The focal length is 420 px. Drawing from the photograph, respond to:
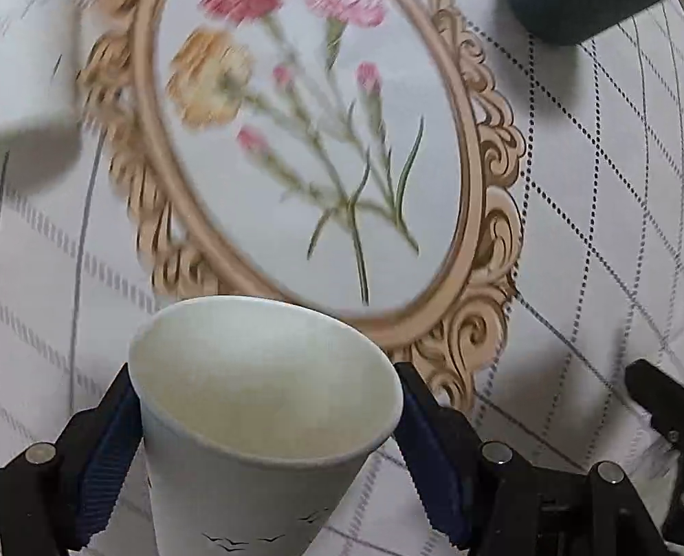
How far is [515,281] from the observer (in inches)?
9.10

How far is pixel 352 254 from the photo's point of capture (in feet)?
0.694

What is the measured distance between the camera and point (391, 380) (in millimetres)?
111

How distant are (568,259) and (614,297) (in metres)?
0.056

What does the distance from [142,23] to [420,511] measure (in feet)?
1.088

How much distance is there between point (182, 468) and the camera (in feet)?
0.261

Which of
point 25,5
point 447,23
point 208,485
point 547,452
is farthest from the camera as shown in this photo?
point 547,452

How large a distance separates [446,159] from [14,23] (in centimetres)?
23.4

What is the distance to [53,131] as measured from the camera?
0.573 feet

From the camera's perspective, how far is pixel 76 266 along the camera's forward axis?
7.31 inches

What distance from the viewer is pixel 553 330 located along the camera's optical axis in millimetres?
240

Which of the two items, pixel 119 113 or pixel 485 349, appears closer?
pixel 119 113

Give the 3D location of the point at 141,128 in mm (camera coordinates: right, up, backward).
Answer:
(-99, 76, -185)

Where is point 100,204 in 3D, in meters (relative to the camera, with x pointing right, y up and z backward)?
(-0.121, 0.037, -0.185)

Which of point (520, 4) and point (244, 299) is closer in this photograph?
point (244, 299)

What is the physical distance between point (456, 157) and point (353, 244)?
7.5cm

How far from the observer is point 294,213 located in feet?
0.669

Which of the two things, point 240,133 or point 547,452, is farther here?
point 547,452

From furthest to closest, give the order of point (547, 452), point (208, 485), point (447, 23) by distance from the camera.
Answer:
point (547, 452) > point (447, 23) > point (208, 485)

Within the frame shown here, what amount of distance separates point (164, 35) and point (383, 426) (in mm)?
210

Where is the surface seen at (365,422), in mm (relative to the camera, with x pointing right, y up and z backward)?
(7, -36, -101)

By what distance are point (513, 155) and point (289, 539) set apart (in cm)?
21.9

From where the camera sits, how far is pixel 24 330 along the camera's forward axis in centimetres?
18.3
